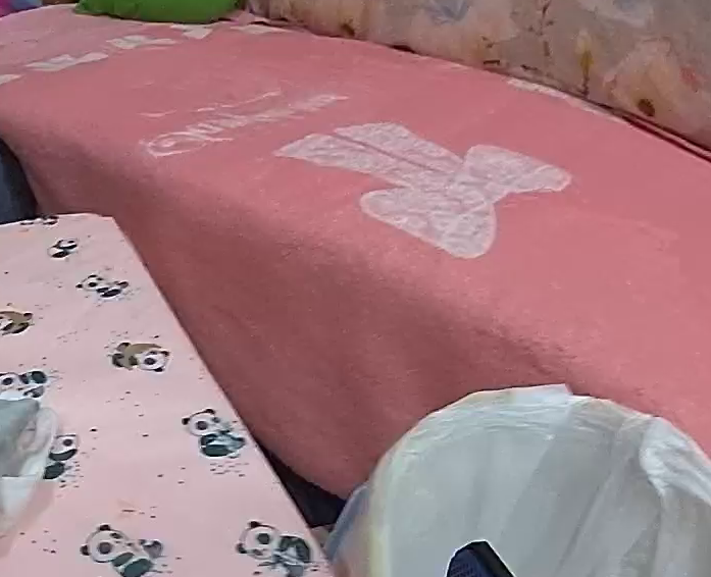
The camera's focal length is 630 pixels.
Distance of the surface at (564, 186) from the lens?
0.609m
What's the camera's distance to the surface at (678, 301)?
0.461m
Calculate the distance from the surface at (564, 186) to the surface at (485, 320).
0.269m
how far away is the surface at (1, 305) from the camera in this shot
0.388m
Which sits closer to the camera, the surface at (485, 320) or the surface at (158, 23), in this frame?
the surface at (485, 320)
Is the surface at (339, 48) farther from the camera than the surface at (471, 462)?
yes
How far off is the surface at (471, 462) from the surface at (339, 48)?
0.823m
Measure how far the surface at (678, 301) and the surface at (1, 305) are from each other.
0.508m
